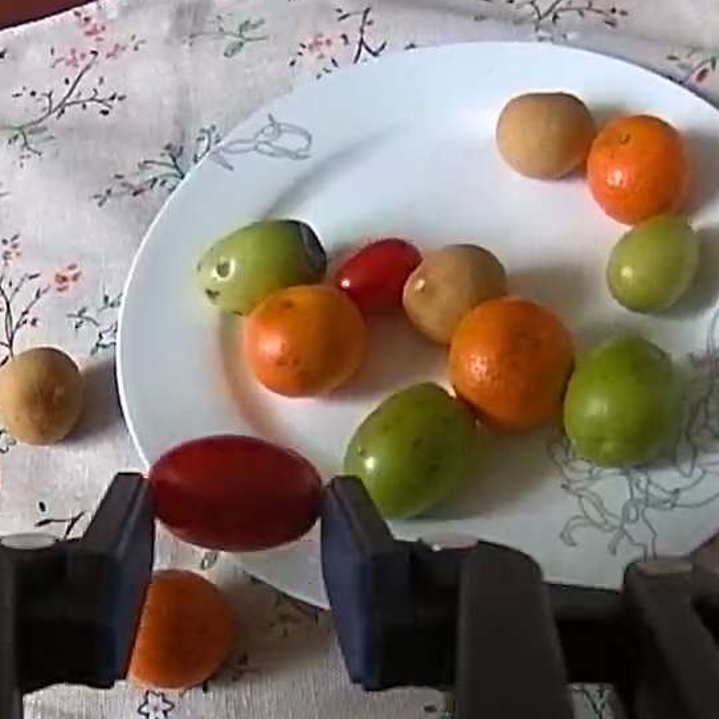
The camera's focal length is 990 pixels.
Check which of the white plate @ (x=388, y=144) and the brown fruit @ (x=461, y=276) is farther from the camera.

The white plate.

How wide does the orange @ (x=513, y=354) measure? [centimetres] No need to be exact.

3 cm.

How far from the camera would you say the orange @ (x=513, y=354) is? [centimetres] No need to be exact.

23 cm.

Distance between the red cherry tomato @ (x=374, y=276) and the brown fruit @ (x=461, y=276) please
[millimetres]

28 mm.

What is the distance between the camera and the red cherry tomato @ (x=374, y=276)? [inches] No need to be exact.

11 in.

